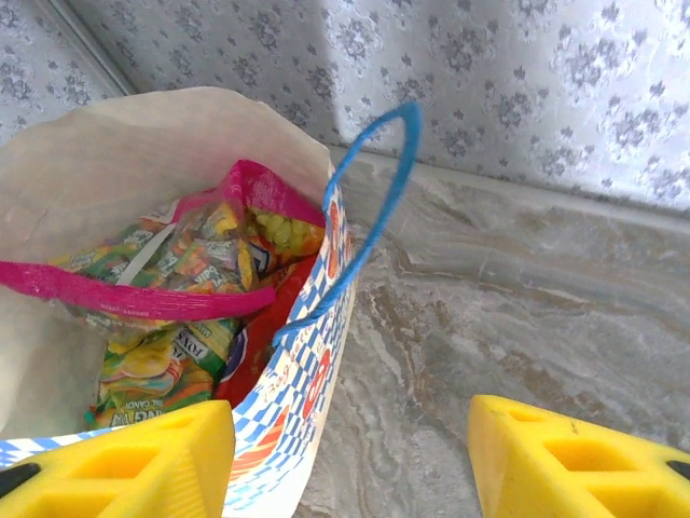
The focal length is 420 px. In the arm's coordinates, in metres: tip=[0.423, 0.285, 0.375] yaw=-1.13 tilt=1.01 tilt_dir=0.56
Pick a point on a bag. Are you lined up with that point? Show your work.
Bag: at (87, 172)
Where the gripper would land, going straight down: (422, 493)
Error right in the picture ≈ -0.233 m
Error up in the picture ≈ 0.221 m
Picture right, in the arm's axes = (cos(yaw), sin(yaw)) = (cos(-1.13), sin(-1.13)) = (0.427, -0.904)
Picture up, in the arm's axes = (-sin(yaw), cos(yaw)) = (0.904, 0.427)
Move = error right × picture right + error up × picture up = -0.233 × (0.427, -0.904) + 0.221 × (0.904, 0.427) = (0.100, 0.305) m
Target = tip + move = (0.423, 0.285) + (0.100, 0.305) = (0.523, 0.590) m
Distance to move = √(0.100² + 0.305²) = 0.321 m
Lined up (within 0.02 m)? 0.321 ≥ 0.02, so no
